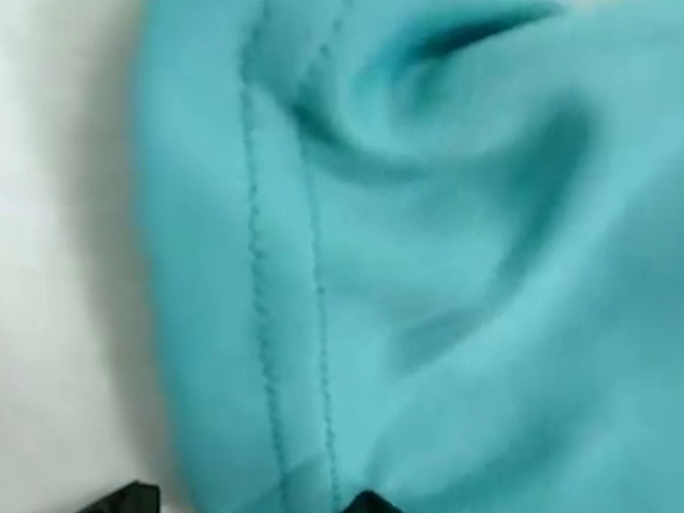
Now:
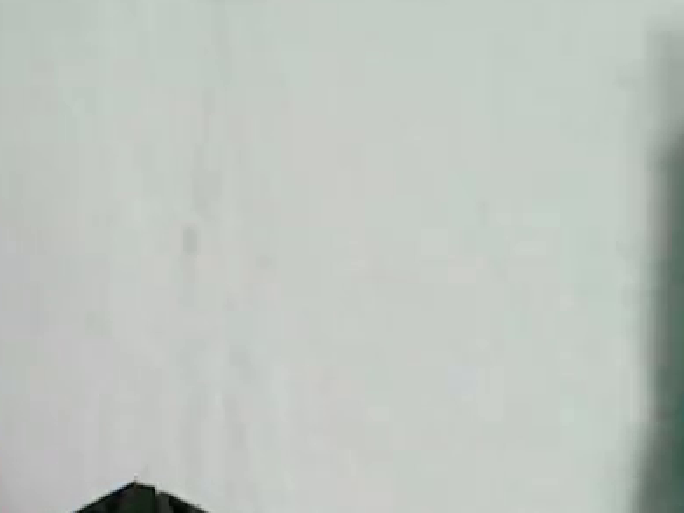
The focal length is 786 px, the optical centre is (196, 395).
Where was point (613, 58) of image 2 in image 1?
out of view
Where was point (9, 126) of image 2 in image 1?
out of view
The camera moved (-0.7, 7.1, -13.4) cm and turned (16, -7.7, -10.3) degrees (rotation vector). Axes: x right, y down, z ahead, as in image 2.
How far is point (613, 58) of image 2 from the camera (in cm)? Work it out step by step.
In image 1: out of view, so can't triangulate
Depth ≈ 21.1 cm
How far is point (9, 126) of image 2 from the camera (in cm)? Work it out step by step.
In image 1: out of view, so can't triangulate
Depth ≈ 23.5 cm
